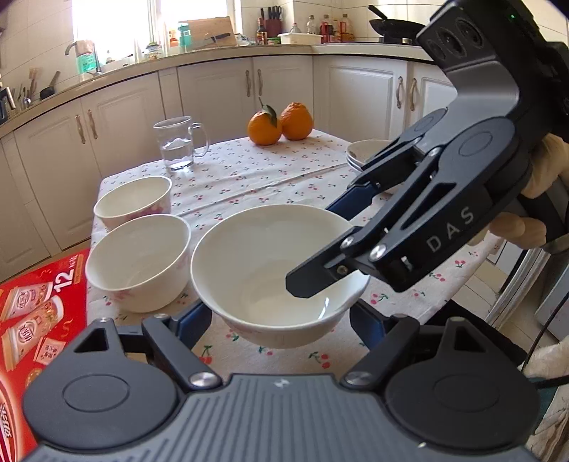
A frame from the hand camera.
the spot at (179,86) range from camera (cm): 100
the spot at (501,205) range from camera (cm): 7
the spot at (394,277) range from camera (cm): 8
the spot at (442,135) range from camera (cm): 11
